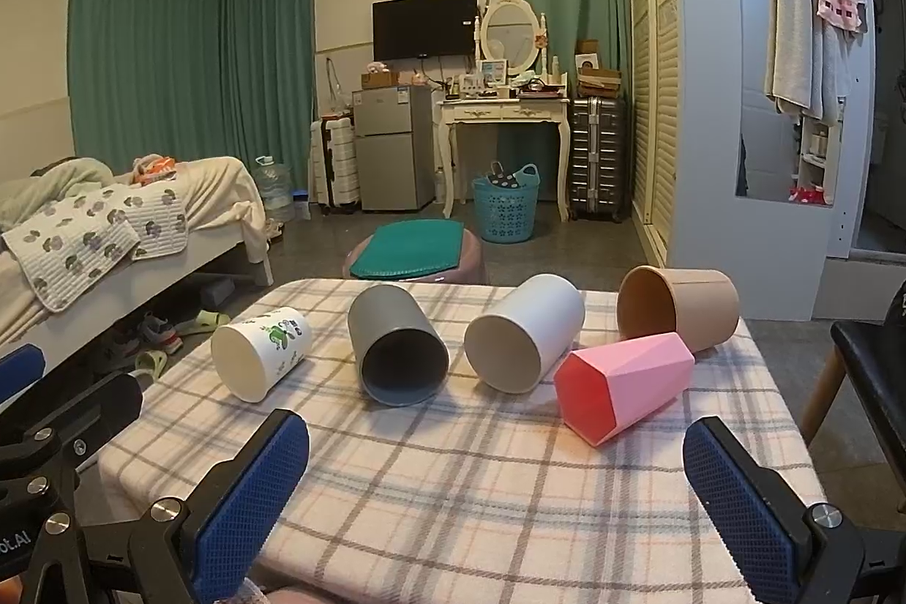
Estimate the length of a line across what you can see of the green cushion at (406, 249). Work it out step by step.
Physical span ≈ 18.4 cm
Edges: (364, 249), (460, 249)
Span in pixels = 460 - 364 = 96 px
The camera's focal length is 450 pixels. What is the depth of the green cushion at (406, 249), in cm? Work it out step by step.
Depth = focal length × physical span / span in pixels = 450 × 18.4 / 96 = 86.2 cm
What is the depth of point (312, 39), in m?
2.871
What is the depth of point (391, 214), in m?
2.867
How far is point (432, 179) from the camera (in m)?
3.022
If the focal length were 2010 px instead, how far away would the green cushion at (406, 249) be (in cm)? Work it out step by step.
Depth = focal length × physical span / span in pixels = 2010 × 18.4 / 96 = 385.2 cm
